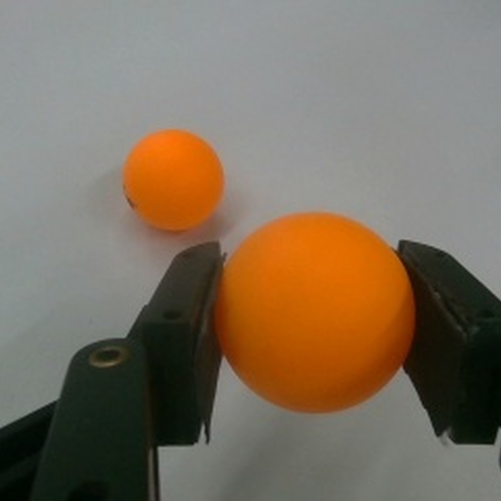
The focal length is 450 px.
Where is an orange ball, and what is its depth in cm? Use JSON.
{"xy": [316, 305], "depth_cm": 6.8}
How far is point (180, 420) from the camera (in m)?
0.07
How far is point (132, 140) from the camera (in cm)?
22.1
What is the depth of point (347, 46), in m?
0.30
